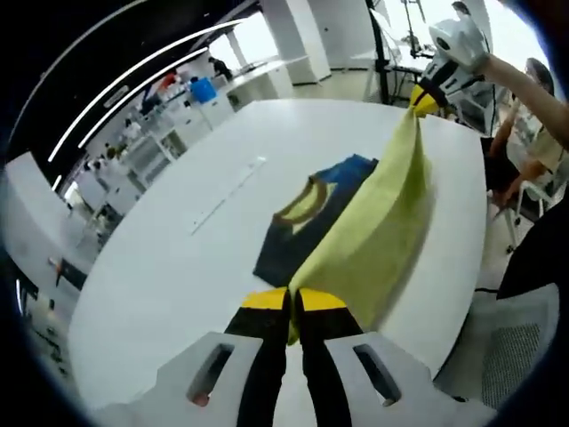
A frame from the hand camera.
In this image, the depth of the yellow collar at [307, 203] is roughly 377 mm.
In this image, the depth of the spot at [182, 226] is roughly 469 mm.
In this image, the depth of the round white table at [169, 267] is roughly 388 mm.
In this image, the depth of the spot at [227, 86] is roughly 2419 mm.
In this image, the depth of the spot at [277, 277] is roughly 295 mm.
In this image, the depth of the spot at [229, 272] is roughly 333 mm.
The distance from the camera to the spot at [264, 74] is 2359 mm.
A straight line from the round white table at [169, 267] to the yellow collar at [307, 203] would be 376 mm long.
